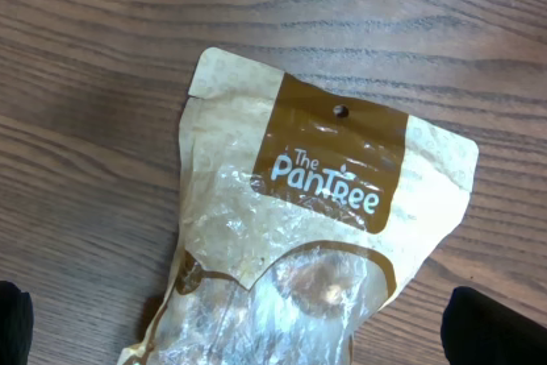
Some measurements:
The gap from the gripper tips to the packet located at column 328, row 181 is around 12 cm.
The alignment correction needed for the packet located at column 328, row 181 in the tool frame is 5 cm right and 3 cm down.
